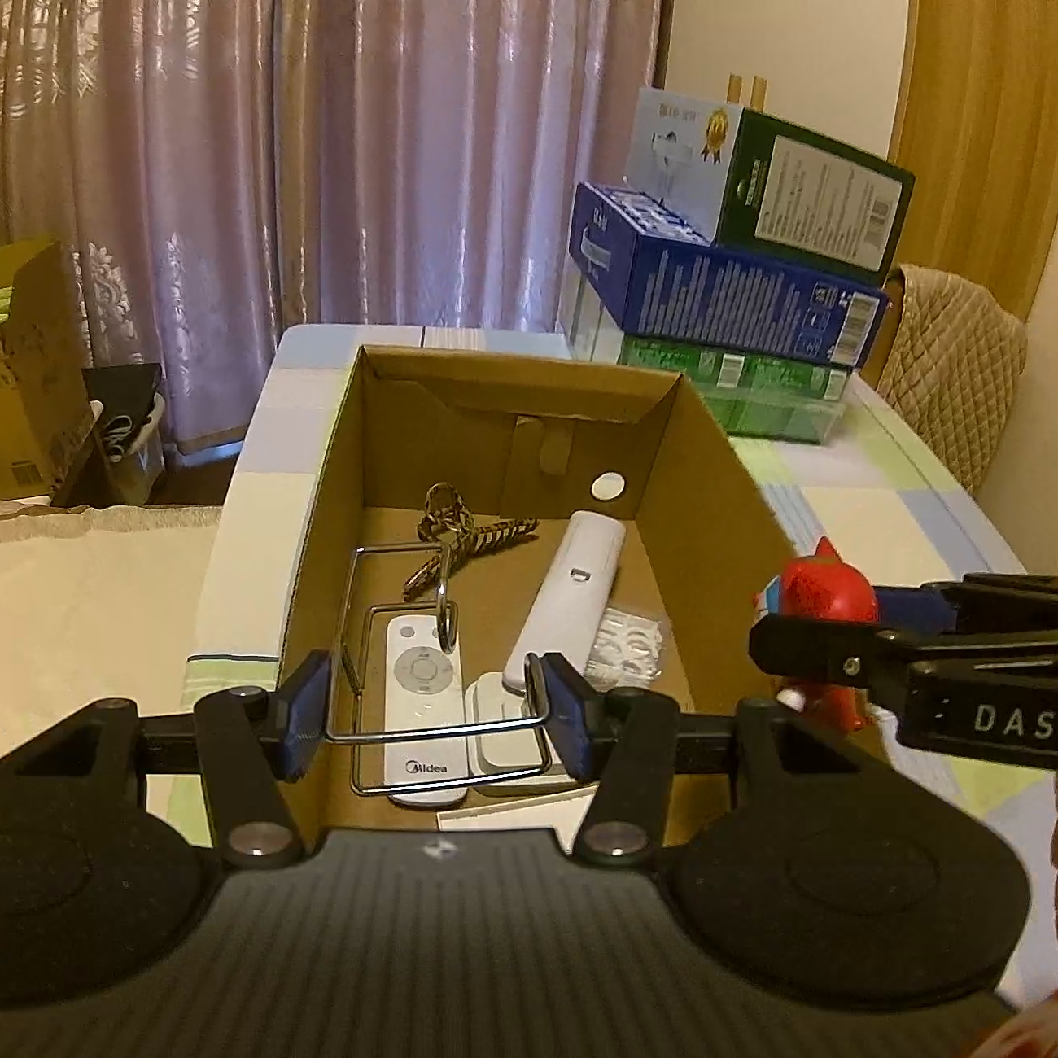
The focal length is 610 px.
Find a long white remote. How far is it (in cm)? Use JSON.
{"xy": [568, 608], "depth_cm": 32.8}
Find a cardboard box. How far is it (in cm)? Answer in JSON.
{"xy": [758, 181], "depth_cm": 39.3}
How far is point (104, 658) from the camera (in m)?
0.631
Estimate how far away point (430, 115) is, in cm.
119.5
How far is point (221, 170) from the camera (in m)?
1.218
